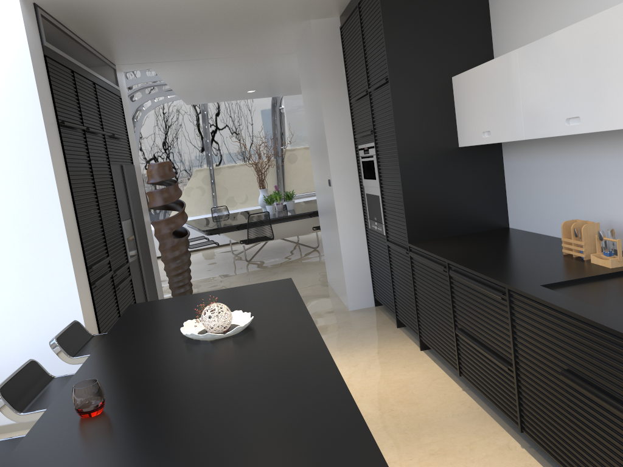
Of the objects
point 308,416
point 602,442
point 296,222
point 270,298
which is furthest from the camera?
point 296,222

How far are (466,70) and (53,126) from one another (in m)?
2.98

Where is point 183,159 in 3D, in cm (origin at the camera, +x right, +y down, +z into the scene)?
(-273, -157, 1149)

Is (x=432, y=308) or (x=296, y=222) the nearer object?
(x=432, y=308)

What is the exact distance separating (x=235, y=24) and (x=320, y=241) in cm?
607

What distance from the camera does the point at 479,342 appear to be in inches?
121

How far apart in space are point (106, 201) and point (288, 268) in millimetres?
3925

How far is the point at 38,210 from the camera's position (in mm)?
3624

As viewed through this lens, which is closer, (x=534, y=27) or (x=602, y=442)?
(x=602, y=442)

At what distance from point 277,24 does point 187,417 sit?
172 inches

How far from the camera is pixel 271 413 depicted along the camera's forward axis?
62.4 inches

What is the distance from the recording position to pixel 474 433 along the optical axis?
2.92 m

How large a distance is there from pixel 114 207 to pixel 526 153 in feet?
11.7

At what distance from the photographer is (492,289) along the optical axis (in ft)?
9.05

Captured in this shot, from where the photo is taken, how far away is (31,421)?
215 centimetres

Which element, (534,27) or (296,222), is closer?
(534,27)

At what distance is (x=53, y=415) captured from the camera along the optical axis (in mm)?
1800

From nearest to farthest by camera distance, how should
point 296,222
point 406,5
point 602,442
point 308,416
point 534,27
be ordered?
1. point 308,416
2. point 602,442
3. point 534,27
4. point 406,5
5. point 296,222

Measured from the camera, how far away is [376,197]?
4838 mm

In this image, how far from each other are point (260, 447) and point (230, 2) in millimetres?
3794

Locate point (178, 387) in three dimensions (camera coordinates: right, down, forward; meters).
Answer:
(-0.46, 0.54, 1.88)

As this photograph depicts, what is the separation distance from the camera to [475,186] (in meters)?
4.10

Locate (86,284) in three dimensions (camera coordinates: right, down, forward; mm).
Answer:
(-1631, 368, 3903)
